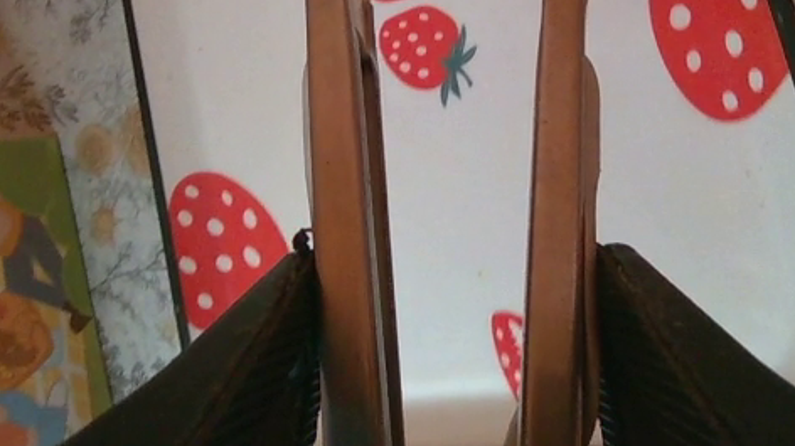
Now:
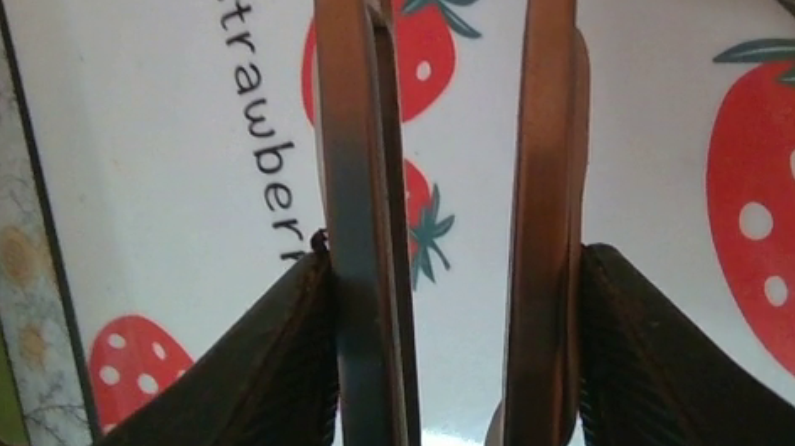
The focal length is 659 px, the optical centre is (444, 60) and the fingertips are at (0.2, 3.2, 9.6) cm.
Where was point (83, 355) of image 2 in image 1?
[165, 200]
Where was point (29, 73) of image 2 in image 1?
out of view
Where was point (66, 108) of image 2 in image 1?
[163, 9]
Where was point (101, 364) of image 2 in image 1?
[179, 209]
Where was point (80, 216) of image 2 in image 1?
[168, 92]
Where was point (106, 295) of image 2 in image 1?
[185, 154]
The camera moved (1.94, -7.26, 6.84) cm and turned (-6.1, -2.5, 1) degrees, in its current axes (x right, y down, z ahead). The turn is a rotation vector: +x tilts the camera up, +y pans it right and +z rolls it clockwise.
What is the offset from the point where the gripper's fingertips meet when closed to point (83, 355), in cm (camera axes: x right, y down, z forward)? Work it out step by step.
In image 1: (165, 200)
Lens distortion: small
Corrected for the turn = (165, 200) rotated by (6.1, 2.5, -1) degrees = (204, 131)
Parallax in y = 131 - 355 = -224 px
Pixels from centre = 131 - 60 = 71 px
Depth = (focal length × move down - pixels from centre × move ahead) / parallax = (659 × (-7.26) - 71 × 6.84) / (-224) = (-4784.34 - 485.64) / (-224) = -5269.98 / (-224) = 23.5 cm
Right of the camera ≈ -13.1 cm
Down from the camera ≈ 10.7 cm
From the fingertips = (right, down, depth) - fingertips = (-13.1, 10.7, 23.5) - (0.2, 3.2, 9.6) = (-13.3, 7.5, 13.9) cm
If I closed now, would that point be between the fingertips? no
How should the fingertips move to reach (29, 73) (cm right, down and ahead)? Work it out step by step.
In image 1: out of view, so can't triangulate
Estimated depth ≈ 24.7 cm
Right of the camera = (x - centre x) × depth / focal length = (29 - 444) × 24.7 / 659 = -15.6 cm
Down from the camera = (y - centre y) × depth / focal length = (73 - 60) × 24.7 / 659 = 0.5 cm
From the fingertips = (right, down, depth) - fingertips = (-15.6, 0.5, 24.7) - (0.2, 3.2, 9.6) = (-15.8, -2.7, 15.1) cm
If I closed now, would that point be between the fingertips? no
